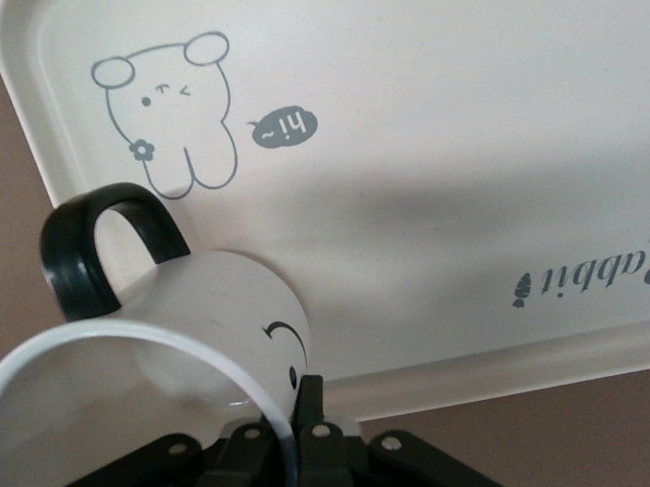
Where in the image do you see the cup, and how far from the camera (in millimeters)? Answer: (192,324), 111 mm
Work out how far the surface at (506,2) is from the camera's viewpoint. Report lengths in millimeters. Answer: 165
In this picture, how far from the camera is the surface at (134,286)? Report lengths in millimeters. Answer: 145
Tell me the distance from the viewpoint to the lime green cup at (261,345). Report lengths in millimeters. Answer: No lime green cup in this image.
